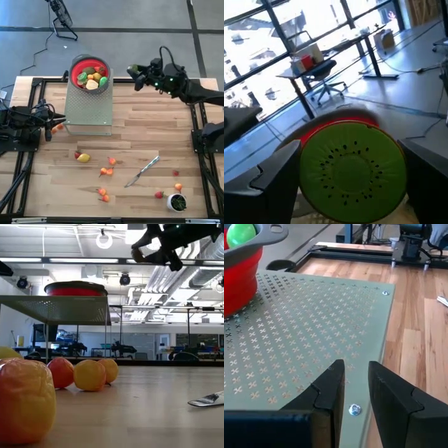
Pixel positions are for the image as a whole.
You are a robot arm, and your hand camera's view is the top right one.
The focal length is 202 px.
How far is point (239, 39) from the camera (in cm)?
319.4
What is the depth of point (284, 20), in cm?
346.3
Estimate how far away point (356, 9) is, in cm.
421.1
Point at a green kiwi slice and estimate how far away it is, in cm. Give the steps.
Location: (352, 169)
Edges: (299, 172), (406, 172)
Apparent size = 406 - 299 = 107 px
Actual size ≈ 4.7 cm
Distance from the camera = focal length × actual size / apparent size = 202 × 4.7 / 107 = 8.9 cm
